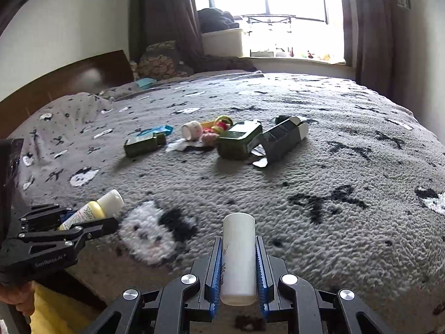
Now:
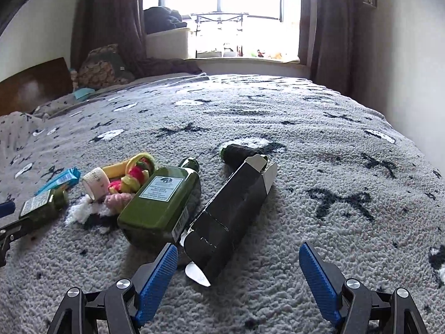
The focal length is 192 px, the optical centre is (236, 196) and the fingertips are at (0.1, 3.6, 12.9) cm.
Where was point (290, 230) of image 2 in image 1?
[312, 154]
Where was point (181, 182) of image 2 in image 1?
[253, 127]
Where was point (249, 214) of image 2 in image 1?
[289, 146]
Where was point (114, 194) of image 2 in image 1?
[208, 133]
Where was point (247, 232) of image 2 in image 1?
[287, 153]
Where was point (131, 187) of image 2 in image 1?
[218, 131]
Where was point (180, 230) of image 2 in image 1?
[251, 147]
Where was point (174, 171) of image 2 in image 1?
[247, 122]
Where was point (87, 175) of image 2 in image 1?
[187, 123]
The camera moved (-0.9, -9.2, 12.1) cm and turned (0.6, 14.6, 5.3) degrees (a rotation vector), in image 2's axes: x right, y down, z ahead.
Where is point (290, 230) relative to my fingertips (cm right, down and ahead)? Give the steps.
In image 1: (312, 154)
Lens distortion: too large to triangulate
Estimated depth ≈ 15.3 cm
Right of the camera = (x - centre x) × depth / focal length = (290 - 236) × 15.3 / 192 = 4.3 cm
Down from the camera = (y - centre y) × depth / focal length = (230 - 196) × 15.3 / 192 = 2.7 cm
From the fingertips = (right, down, depth) - fingertips = (4.3, 2.7, 15.3) - (0.1, 3.6, 12.9) = (4.2, -0.9, 2.4) cm
If I closed now, would that point be between the fingertips? no
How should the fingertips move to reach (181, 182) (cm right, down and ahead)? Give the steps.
In image 1: (253, 127)
Lens distortion: too large to triangulate
Estimated depth ≈ 15.9 cm
Right of the camera ≈ -4.7 cm
Down from the camera ≈ -1.2 cm
From the fingertips = (right, down, depth) - fingertips = (-4.7, -1.2, 15.9) - (0.1, 3.6, 12.9) = (-4.8, -4.8, 3.0) cm
If I closed now, would that point be between the fingertips? no
